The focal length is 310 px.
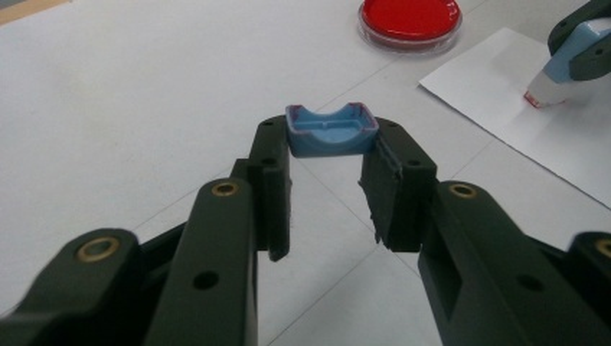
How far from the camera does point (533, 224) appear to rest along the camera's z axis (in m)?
0.156

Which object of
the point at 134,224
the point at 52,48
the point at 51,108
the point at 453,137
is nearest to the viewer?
the point at 134,224

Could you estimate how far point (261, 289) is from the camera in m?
0.145

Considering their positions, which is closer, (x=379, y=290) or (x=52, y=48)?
(x=379, y=290)

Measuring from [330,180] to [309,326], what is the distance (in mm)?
76

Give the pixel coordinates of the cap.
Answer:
(332,131)

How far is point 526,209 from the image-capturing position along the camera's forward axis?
160mm

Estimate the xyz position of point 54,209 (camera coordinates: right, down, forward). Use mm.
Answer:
(-142, 21, 175)

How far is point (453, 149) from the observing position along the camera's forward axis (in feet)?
0.608

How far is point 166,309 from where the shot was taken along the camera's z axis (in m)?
0.048

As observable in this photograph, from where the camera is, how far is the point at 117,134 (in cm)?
20.6

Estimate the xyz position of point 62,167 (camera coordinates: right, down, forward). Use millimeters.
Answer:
(-150, -3, 192)

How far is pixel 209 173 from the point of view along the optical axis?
18.5cm

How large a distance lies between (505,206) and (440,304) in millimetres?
116

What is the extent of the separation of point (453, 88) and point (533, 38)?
0.093m

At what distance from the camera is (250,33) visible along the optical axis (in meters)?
0.265

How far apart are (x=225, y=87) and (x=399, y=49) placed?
134 millimetres

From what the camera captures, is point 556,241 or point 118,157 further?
point 118,157
